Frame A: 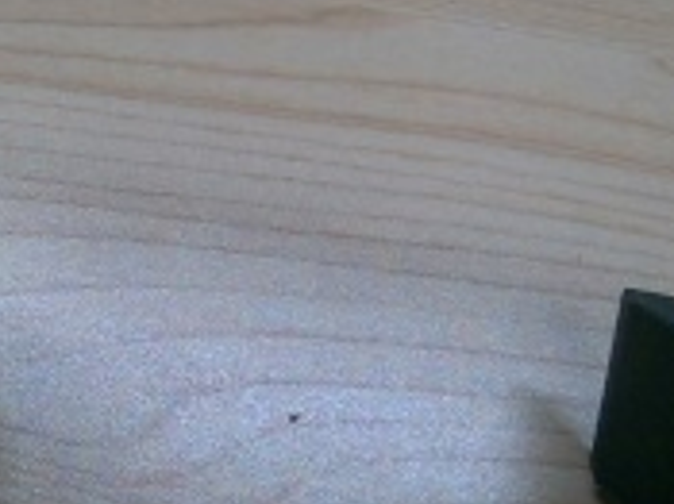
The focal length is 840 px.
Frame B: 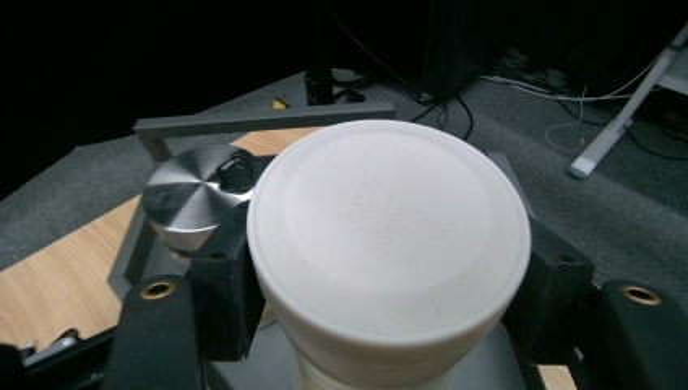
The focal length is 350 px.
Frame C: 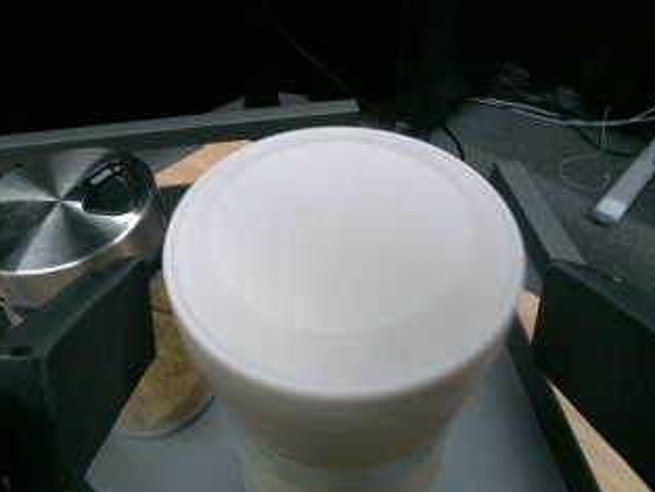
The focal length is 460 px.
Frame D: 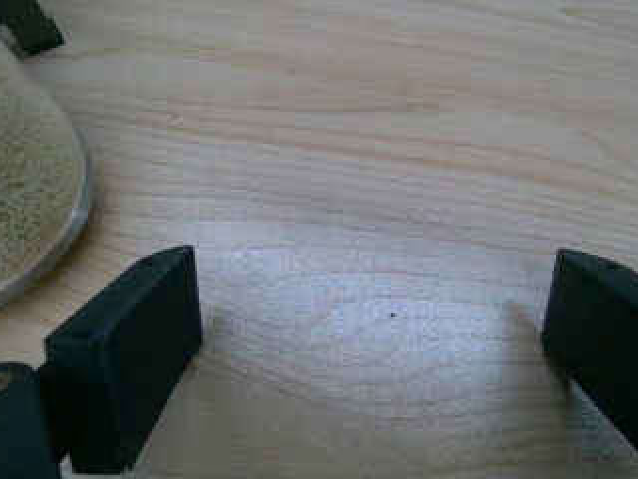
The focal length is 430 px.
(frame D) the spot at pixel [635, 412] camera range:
5 cm
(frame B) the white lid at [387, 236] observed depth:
7 cm
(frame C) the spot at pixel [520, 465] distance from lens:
20 cm
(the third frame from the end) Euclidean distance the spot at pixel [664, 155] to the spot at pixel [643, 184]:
23 cm
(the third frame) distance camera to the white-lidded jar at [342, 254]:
8 cm
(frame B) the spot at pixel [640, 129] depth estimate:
147 cm
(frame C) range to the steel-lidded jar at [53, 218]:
14 cm
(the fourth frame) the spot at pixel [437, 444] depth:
7 cm
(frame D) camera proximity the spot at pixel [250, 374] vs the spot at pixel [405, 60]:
the spot at pixel [250, 374]
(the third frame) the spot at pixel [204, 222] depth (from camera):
9 cm
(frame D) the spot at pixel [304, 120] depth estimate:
10 cm
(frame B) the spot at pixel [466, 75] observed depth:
154 cm
